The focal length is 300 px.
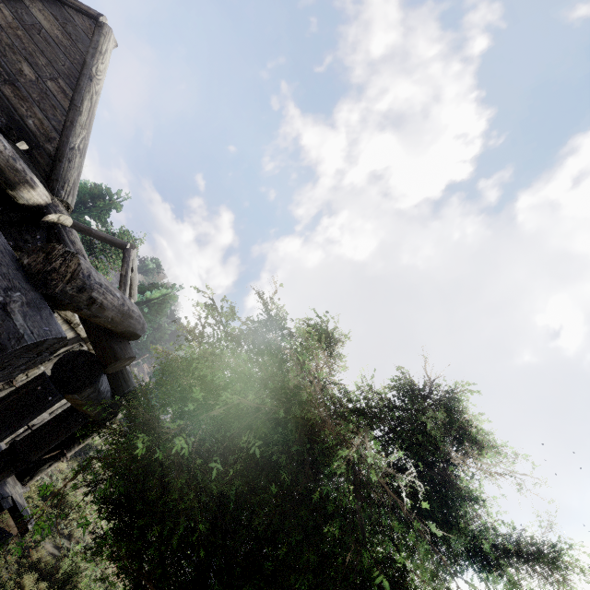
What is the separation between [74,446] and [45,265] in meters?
6.76

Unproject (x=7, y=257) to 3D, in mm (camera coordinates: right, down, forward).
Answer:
(-2112, -275, 2170)

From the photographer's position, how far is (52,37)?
6.05 meters

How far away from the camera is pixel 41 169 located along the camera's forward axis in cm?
478

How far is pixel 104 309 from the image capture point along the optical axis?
310 cm

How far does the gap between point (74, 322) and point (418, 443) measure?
7.35m

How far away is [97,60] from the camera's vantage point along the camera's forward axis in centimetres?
620

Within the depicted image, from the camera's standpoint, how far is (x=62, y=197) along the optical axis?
15.4 ft

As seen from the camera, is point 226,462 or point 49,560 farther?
point 49,560

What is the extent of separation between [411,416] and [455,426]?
60.0 inches

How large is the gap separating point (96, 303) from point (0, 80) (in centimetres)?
555

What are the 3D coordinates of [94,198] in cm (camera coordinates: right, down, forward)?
(-1964, -943, 2889)

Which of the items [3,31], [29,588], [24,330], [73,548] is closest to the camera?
[24,330]

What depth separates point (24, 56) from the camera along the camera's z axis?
559cm

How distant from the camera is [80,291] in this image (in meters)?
2.53

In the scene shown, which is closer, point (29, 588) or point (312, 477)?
point (312, 477)

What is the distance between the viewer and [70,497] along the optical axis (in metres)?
11.2

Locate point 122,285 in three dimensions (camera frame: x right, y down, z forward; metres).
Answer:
(-7.85, -0.44, 13.40)

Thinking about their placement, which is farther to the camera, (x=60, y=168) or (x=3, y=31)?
(x=3, y=31)

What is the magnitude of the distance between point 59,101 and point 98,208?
27.6m

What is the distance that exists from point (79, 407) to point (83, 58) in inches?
272

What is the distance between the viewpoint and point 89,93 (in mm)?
5785

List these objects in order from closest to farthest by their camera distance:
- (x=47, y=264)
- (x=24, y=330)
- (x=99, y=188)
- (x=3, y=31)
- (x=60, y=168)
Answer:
(x=24, y=330), (x=47, y=264), (x=60, y=168), (x=3, y=31), (x=99, y=188)
